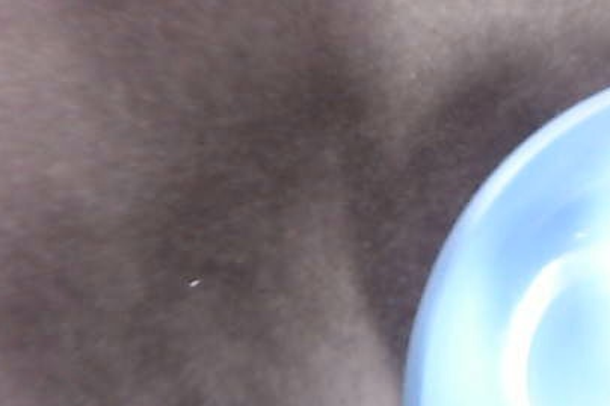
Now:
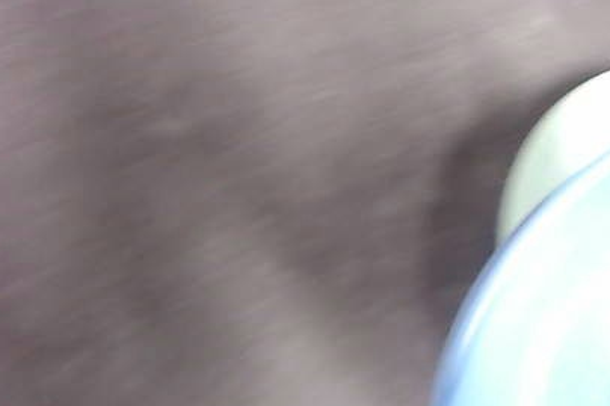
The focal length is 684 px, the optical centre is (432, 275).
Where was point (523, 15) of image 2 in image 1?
out of view
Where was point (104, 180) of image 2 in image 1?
out of view
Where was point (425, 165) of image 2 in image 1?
out of view
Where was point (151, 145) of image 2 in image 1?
out of view
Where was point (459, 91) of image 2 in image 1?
out of view
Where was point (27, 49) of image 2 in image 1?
out of view
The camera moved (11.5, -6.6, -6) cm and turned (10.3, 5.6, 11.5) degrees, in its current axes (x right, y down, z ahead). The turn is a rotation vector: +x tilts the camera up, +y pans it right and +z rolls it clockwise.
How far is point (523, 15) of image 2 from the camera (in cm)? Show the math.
In image 1: out of view, so can't triangulate
Depth ≈ 34.0 cm
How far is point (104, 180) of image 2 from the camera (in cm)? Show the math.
In image 1: out of view, so can't triangulate
Depth ≈ 27.3 cm
